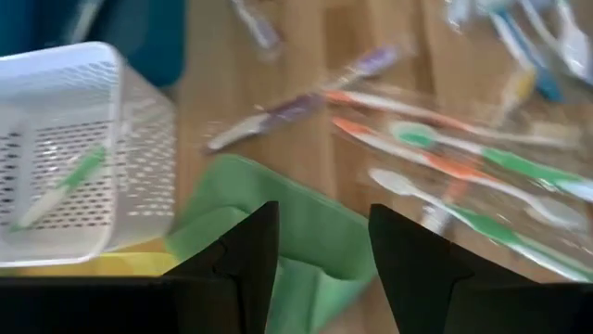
<question>what's the forward distance to the green-handled toothbrush near 410,133 from the fingertips along the gripper's axis
(in inches)</question>
<answer>About 5.0 inches.</answer>
<question>In the photo, does the green-handled toothbrush near 410,133 appear to the left of the hand? Answer yes or no.</question>
<answer>no</answer>
